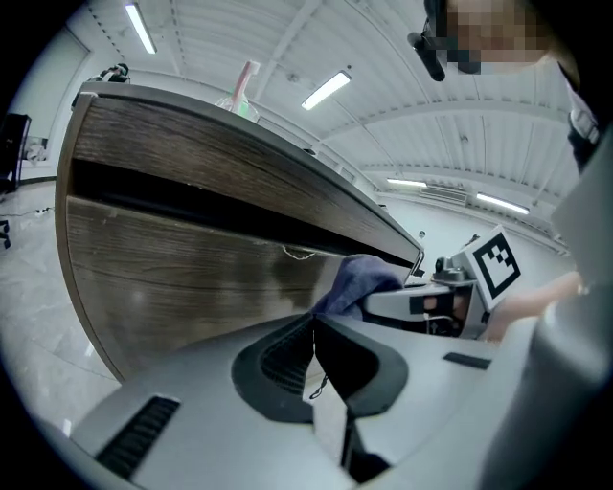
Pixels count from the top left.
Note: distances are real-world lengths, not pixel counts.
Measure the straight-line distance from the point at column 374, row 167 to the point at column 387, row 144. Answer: approx. 1185 millimeters
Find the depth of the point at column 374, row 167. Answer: approx. 3831 millimeters
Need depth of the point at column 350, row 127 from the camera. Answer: approx. 2507 millimeters
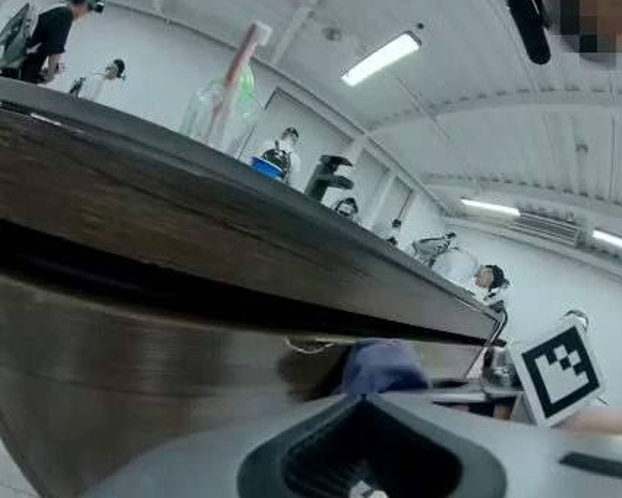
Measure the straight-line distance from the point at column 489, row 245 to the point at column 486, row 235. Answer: approx. 260 millimeters
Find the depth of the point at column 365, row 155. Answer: approx. 4019 millimeters
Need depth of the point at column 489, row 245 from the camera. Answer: approx. 3660 millimeters
